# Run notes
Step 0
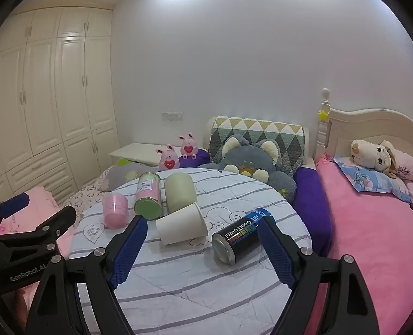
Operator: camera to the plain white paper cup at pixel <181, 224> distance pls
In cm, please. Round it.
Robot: 29
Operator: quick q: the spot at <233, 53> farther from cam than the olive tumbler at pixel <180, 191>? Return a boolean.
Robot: True
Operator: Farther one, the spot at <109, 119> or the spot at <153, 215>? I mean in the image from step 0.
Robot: spot at <109, 119>
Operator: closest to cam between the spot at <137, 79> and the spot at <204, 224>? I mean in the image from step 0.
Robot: spot at <204, 224>
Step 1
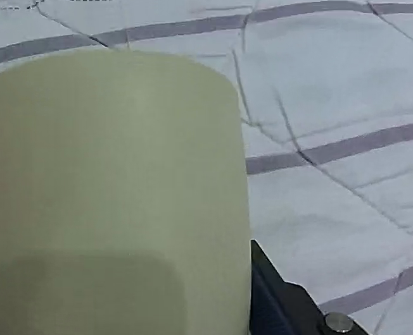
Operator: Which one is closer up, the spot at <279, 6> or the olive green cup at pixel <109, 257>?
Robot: olive green cup at pixel <109, 257>
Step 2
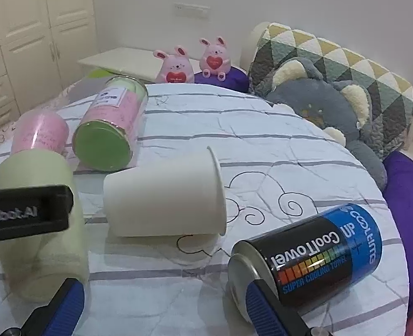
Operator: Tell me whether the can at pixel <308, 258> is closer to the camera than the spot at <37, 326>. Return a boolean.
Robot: False
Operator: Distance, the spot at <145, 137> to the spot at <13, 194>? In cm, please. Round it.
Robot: 25
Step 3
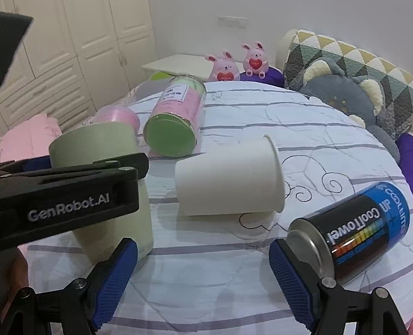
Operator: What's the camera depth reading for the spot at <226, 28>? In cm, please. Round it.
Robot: 121
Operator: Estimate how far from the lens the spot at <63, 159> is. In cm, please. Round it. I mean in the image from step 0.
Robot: 134
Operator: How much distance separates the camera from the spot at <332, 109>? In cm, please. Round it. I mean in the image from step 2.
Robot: 77
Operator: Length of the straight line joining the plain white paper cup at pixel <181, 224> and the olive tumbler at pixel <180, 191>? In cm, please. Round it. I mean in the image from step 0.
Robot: 10
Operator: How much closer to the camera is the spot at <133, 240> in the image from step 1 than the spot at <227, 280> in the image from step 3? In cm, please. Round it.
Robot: 8
